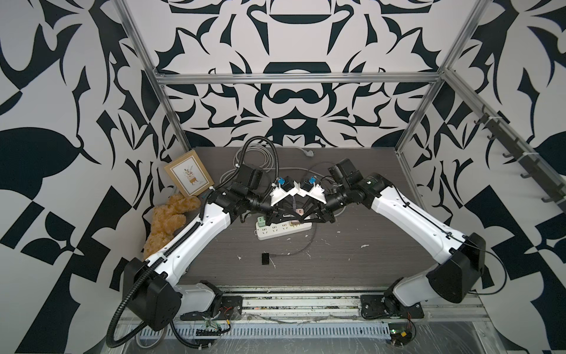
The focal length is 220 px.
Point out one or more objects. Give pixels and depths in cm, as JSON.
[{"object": "wooden picture frame", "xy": [187, 172], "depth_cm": 98.6}]
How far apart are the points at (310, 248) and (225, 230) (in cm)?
46.0
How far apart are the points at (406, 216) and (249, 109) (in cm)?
84.3
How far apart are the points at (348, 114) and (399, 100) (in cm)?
23.6
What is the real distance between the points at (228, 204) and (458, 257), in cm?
47.6
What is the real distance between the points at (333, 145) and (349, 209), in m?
0.417
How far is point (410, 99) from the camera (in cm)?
104.3
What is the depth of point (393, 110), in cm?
109.2
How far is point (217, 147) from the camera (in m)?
1.240
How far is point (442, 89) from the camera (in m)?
0.956
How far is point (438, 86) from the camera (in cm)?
96.0
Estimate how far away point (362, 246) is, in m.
0.891
